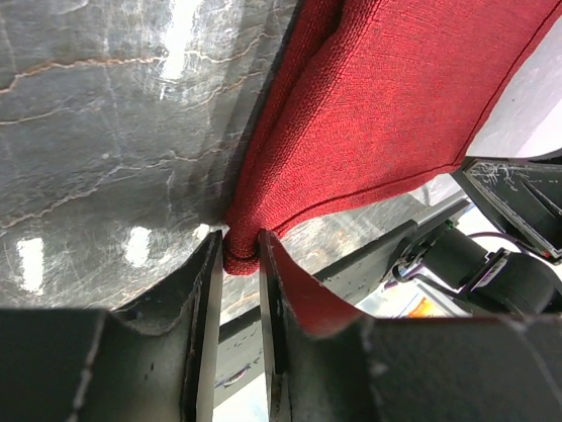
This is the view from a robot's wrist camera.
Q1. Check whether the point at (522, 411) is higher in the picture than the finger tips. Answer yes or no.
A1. no

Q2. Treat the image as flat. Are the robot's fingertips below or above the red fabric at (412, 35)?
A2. below

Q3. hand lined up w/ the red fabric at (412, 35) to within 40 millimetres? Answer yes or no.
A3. no

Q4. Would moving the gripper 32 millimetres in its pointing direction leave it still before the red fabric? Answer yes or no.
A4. yes

